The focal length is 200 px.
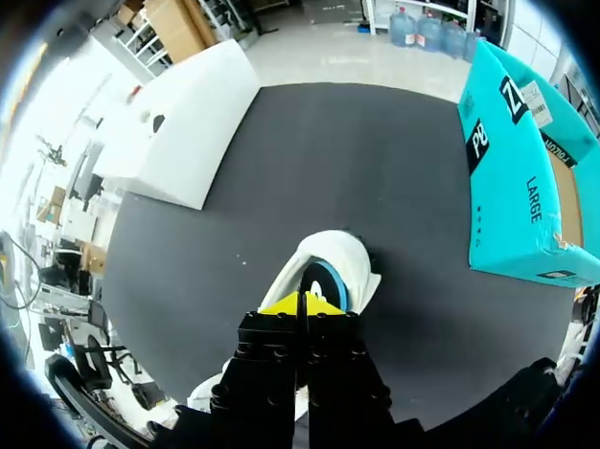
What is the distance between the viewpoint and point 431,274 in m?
0.20

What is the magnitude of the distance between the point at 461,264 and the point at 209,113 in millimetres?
423

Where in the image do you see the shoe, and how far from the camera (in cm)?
(331, 258), 13.1 cm

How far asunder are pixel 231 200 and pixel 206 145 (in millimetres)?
102

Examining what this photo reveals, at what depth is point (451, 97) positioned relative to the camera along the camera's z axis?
0.855 feet

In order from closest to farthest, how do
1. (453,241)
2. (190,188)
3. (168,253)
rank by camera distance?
1. (453,241)
2. (190,188)
3. (168,253)

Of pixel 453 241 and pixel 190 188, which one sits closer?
pixel 453 241

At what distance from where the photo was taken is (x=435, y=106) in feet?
0.82

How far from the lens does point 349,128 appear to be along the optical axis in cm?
28.1

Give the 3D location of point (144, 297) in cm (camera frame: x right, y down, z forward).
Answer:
(-32.4, 15.3, 31.0)

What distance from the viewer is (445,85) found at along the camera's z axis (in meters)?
0.27

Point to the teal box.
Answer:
(513, 168)

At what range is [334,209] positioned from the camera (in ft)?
0.83

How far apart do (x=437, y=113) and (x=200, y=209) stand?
43.5cm

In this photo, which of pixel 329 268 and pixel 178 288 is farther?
pixel 178 288

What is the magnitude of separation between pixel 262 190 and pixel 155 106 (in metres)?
0.42

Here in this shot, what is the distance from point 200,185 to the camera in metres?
0.30

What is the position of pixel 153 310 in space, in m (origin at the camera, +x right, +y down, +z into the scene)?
(-0.285, 0.169, 0.294)

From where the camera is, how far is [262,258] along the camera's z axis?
262 millimetres
